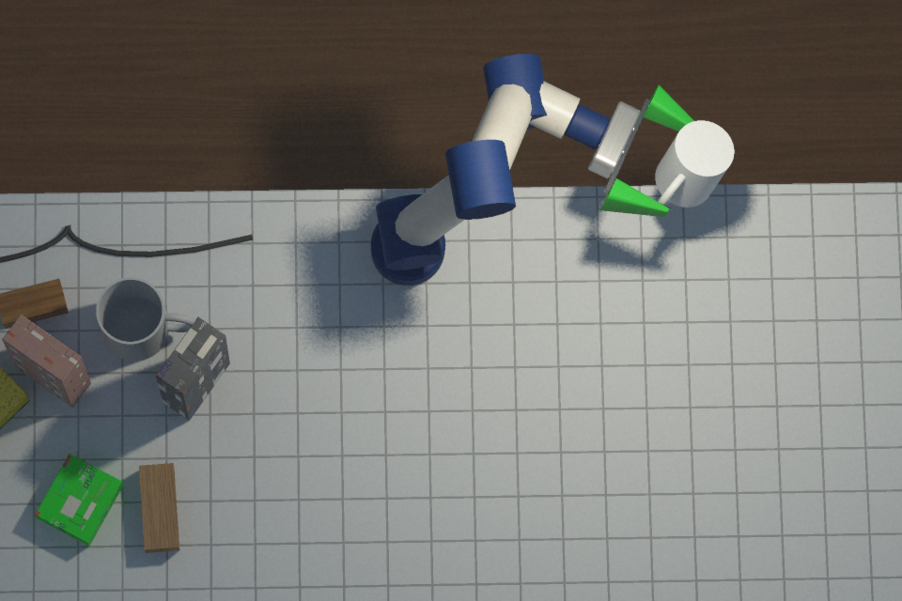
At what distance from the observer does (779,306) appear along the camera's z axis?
433.7cm

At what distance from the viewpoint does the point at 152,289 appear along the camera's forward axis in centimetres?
422.0

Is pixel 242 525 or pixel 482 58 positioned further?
pixel 482 58

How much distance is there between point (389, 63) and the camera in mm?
5086

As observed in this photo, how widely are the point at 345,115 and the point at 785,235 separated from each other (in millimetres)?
926

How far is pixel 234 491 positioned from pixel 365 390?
201 mm

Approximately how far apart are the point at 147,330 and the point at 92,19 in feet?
2.990

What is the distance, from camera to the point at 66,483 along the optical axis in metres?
4.234

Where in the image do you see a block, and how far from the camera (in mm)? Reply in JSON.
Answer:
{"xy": [33, 302], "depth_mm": 4278}

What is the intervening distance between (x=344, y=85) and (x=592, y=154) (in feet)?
1.210

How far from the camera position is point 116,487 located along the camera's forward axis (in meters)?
4.235

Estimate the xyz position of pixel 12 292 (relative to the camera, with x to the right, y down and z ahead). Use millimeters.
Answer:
(-530, -10, 4280)

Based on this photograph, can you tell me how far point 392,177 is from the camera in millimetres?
5051

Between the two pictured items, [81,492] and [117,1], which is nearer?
[81,492]

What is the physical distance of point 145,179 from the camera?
5039 mm

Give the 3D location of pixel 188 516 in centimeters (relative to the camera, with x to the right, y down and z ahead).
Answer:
(-31.6, 25.9, 426.0)

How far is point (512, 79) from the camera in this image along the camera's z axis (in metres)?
4.154
